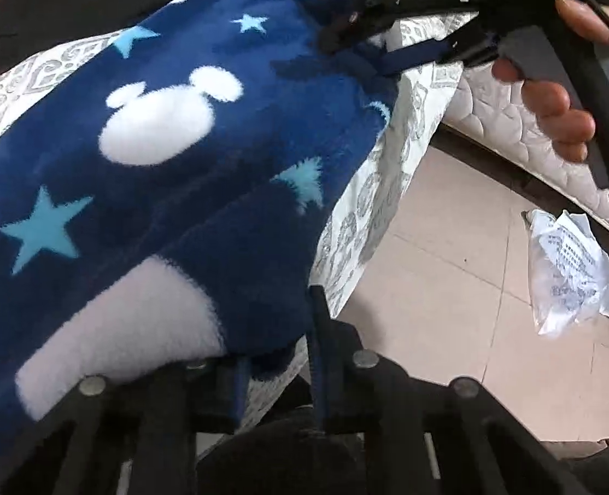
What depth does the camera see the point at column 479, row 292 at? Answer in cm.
71.0 cm
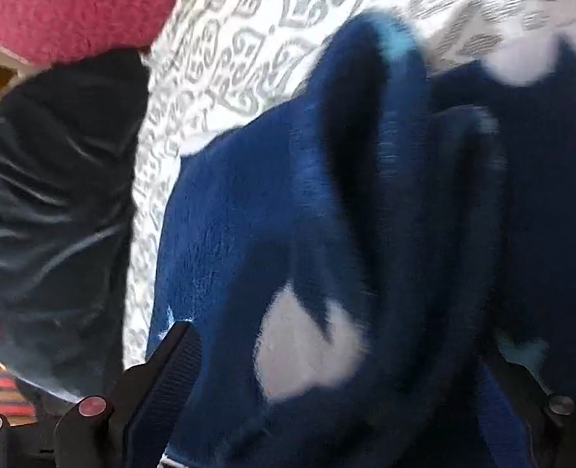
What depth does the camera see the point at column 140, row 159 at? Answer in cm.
53.9 cm
